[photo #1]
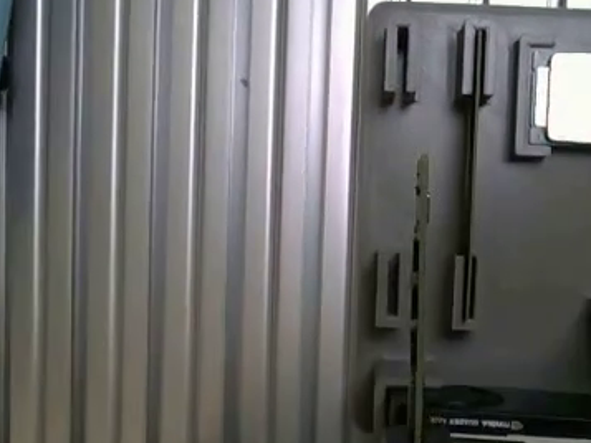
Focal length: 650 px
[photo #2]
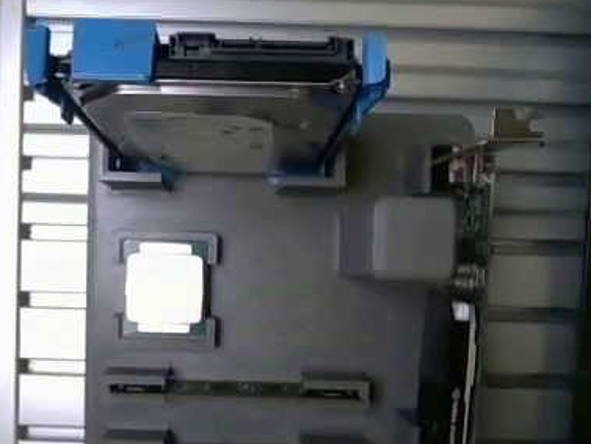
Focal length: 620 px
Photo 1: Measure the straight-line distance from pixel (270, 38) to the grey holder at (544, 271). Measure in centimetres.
18.1 cm
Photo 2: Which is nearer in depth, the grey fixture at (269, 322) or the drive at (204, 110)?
the drive
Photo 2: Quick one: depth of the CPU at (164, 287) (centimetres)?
33.1 cm
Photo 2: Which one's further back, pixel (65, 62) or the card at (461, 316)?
the card at (461, 316)
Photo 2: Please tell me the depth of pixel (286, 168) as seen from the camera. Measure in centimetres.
33.3 cm
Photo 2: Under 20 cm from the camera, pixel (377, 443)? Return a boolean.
false
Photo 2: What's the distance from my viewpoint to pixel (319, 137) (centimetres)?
26.9 cm
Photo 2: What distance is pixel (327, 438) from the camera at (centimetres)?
34.1 cm
